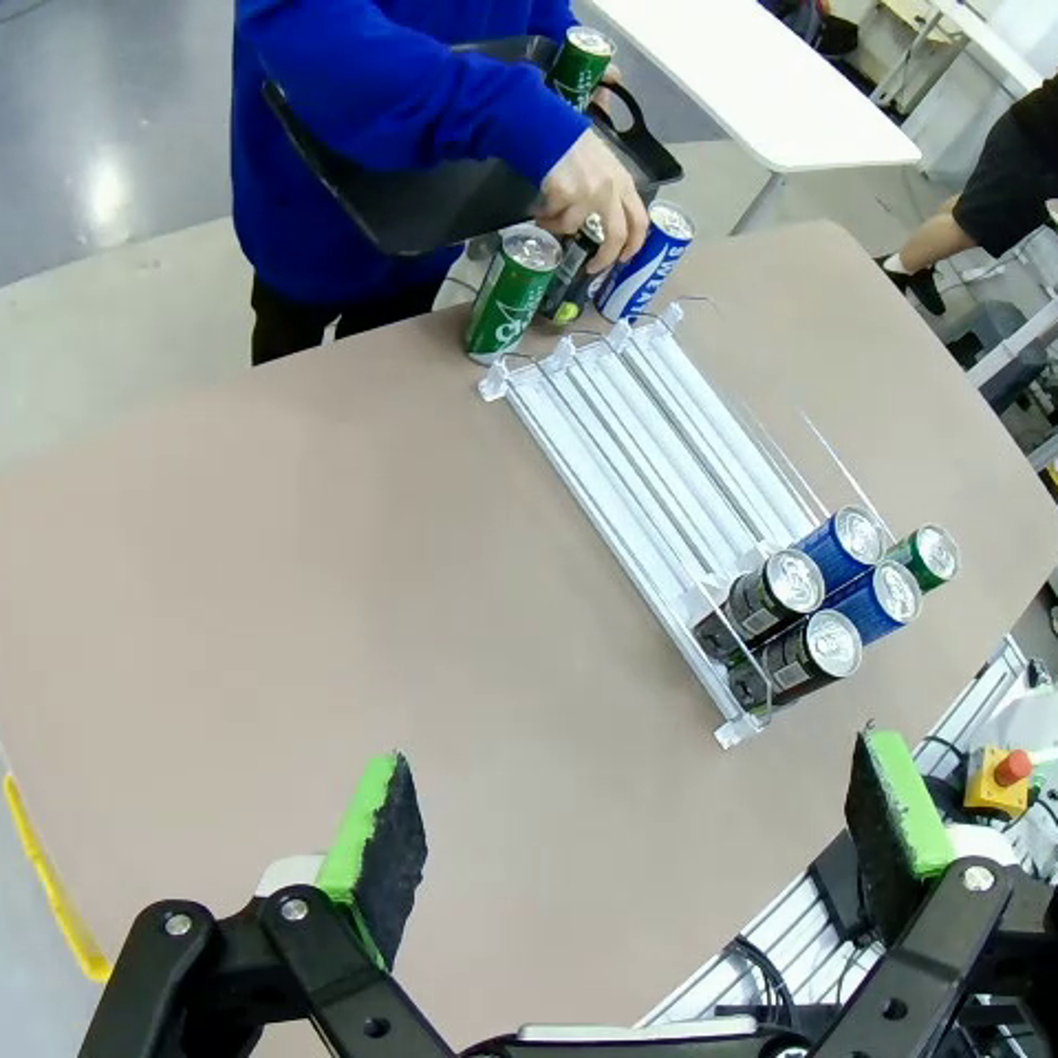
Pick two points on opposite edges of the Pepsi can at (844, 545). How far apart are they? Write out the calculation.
Physical span ≈ 5.0 cm
Opposite edges: (828, 520), (863, 573)
Span in pixels = √((863 − 828)² + (573 − 520)²) = 64 px
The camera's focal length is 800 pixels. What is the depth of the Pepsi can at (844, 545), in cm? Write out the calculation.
Distance from the camera = focal length × physical span ÷ span in pixels = 800 × 5.0 ÷ 64 = 62.5 cm
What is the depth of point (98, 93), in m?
1.779
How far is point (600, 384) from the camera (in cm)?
74.4
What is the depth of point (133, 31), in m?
1.941
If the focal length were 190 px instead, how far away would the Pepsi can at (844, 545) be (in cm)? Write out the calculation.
Distance from the camera = focal length × physical span ÷ span in pixels = 190 × 5.0 ÷ 64 = 14.8 cm
